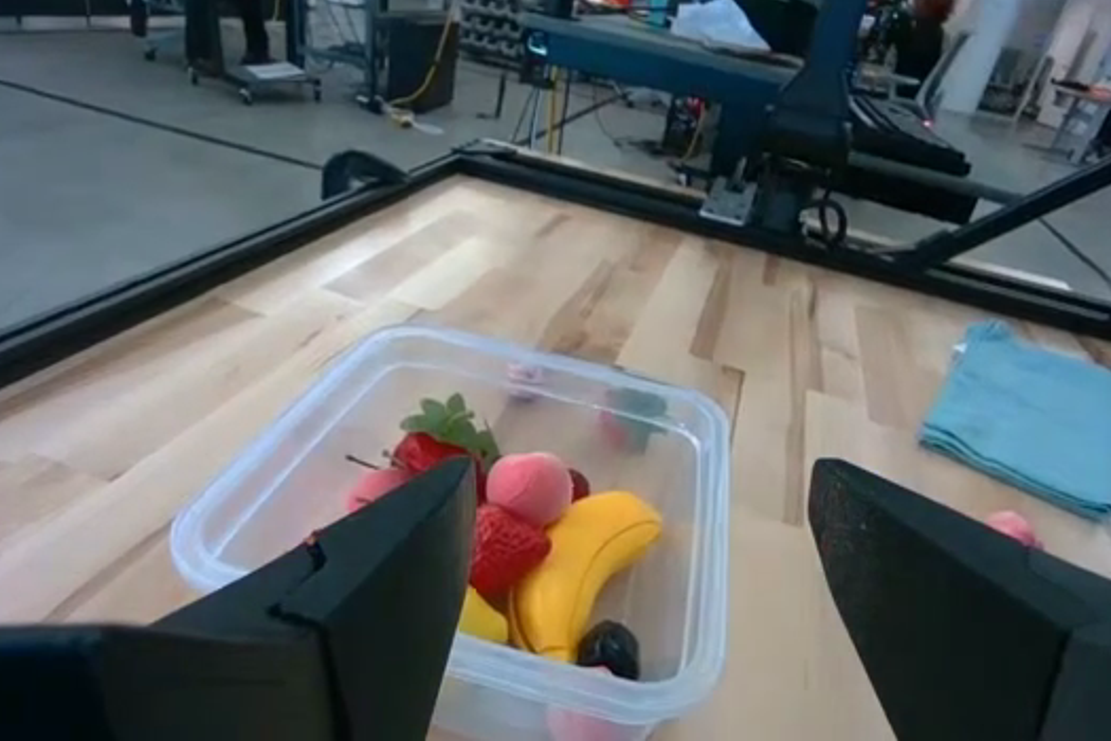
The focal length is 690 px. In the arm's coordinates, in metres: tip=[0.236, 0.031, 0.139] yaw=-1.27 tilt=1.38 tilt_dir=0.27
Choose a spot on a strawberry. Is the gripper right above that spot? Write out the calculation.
Strawberry: pixel (508, 540)
Going straight down, the gripper lands: below the image
Gap right in the image: about -0.021 m
Gap up in the image: about 0.124 m
Image right, in the arm's axes = (cos(yaw), sin(yaw)) = (cos(-1.27), sin(-1.27)) = (0.296, -0.955)
Image up, in the arm's axes = (-sin(yaw), cos(yaw)) = (0.955, 0.296)
Move = gap right * image right + gap up * image up = -0.021 * (0.296, -0.955) + 0.124 * (0.955, 0.296) = (0.112, 0.057) m
New position = tip + move = (0.236, 0.031) + (0.112, 0.057) = (0.348, 0.088) m
Distance to move = sqrt(0.112^2 + 0.057^2) = 0.126 m
Lined up (within 0.02 m)? 0.126 >= 0.02, so no
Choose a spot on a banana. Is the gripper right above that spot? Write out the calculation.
Banana: pixel (608, 528)
Going straight down, the gripper lands: below the image
Gap right in the image: about 0.022 m
Gap up in the image: about 0.142 m
Image right, in the arm's axes = (cos(yaw), sin(yaw)) = (cos(-1.27), sin(-1.27)) = (0.296, -0.955)
Image up, in the arm's axes = (-sin(yaw), cos(yaw)) = (0.955, 0.296)
Move = gap right * image right + gap up * image up = 0.022 * (0.296, -0.955) + 0.142 * (0.955, 0.296) = (0.142, 0.021) m
New position = tip + move = (0.236, 0.031) + (0.142, 0.021) = (0.378, 0.052) m
Distance to move = sqrt(0.142^2 + 0.021^2) = 0.144 m
Lined up (within 0.02 m)? 0.144 >= 0.02, so no
